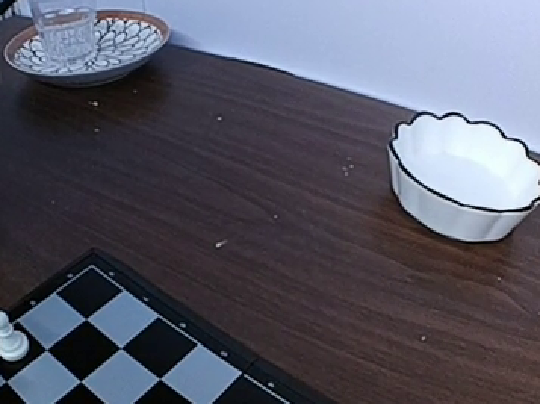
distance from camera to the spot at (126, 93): 54.9 cm
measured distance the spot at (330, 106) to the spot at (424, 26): 13.9 cm
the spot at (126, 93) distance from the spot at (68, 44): 10.3 cm
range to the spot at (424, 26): 52.4 cm
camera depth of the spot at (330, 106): 54.6 cm
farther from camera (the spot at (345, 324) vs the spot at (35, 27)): the spot at (35, 27)
